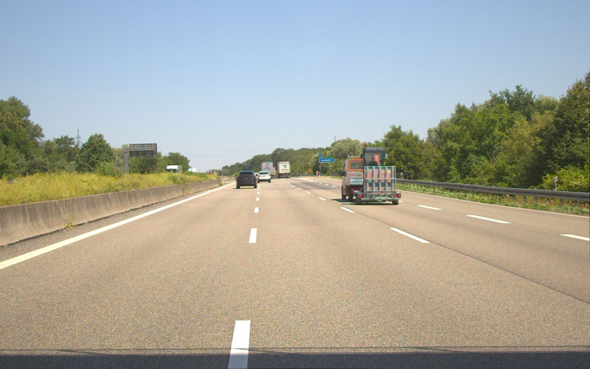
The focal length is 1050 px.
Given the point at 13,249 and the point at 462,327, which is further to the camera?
the point at 13,249

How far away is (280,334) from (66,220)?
699 inches

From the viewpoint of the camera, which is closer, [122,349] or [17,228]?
[122,349]

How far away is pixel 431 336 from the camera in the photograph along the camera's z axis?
32.4 feet

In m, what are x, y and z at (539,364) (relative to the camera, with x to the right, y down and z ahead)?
(1.98, 1.46, 8.44)

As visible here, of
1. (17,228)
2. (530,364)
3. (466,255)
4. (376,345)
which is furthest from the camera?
(17,228)

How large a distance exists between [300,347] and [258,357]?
0.61 m

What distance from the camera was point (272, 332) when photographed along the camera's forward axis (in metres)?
10.1

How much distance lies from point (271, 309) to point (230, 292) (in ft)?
5.90

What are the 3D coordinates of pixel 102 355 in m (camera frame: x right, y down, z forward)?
(-1.59, 1.45, 8.81)

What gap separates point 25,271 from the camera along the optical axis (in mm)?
16075

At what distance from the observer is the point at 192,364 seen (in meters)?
8.40

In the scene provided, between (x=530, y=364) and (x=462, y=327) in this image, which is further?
(x=462, y=327)

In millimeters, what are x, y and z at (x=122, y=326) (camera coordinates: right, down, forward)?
(-1684, 1426, 10411)

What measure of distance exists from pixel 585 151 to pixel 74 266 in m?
42.9

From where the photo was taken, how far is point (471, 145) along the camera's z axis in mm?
79032

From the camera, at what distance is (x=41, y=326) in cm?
1045

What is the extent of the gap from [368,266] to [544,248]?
5427mm

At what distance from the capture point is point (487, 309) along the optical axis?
11823mm

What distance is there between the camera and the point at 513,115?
7735 centimetres

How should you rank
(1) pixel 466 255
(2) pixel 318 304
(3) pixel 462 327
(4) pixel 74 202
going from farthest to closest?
(4) pixel 74 202 > (1) pixel 466 255 > (2) pixel 318 304 > (3) pixel 462 327

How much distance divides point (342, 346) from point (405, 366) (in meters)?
0.97

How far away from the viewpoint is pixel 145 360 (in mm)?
8570
